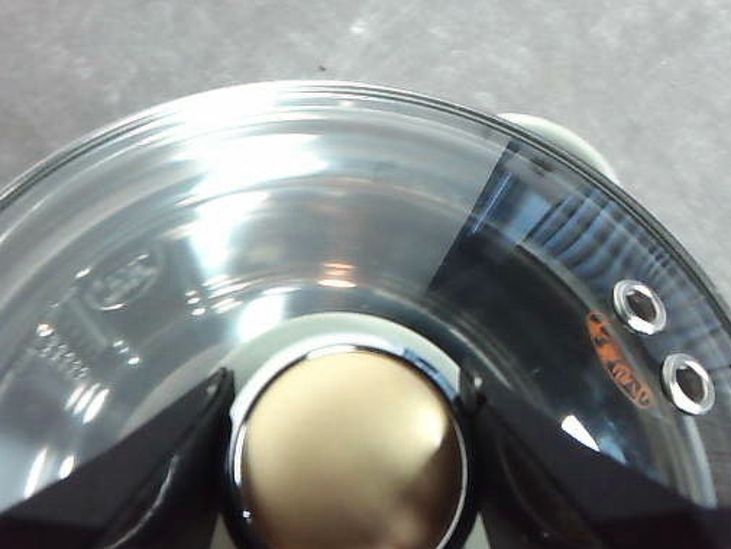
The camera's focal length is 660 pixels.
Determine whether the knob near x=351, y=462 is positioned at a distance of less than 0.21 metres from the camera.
Yes.
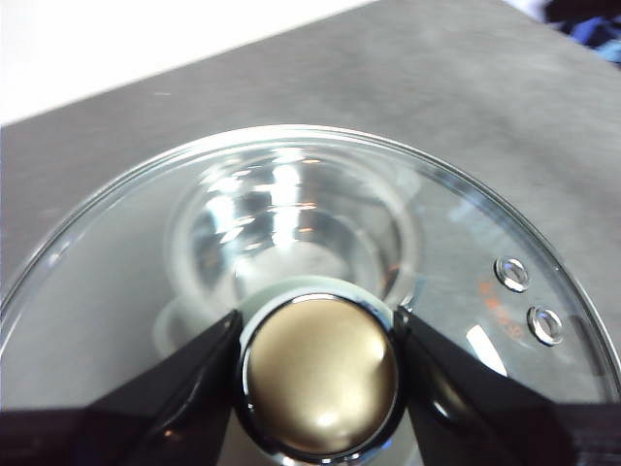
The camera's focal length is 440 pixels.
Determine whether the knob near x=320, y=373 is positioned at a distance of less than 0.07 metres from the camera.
No.
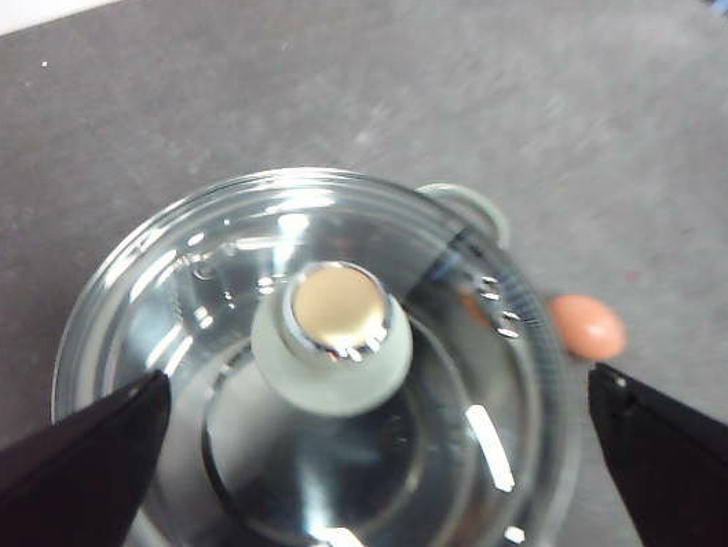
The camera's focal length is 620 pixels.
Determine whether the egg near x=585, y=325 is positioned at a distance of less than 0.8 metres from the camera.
Yes.
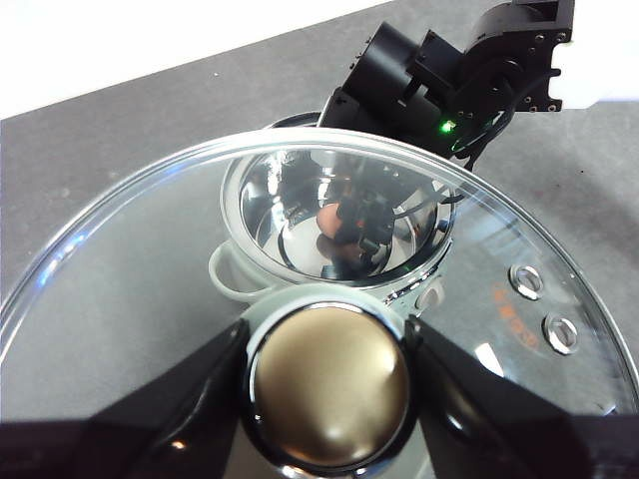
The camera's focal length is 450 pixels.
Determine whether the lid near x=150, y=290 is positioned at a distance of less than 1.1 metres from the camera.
Yes.
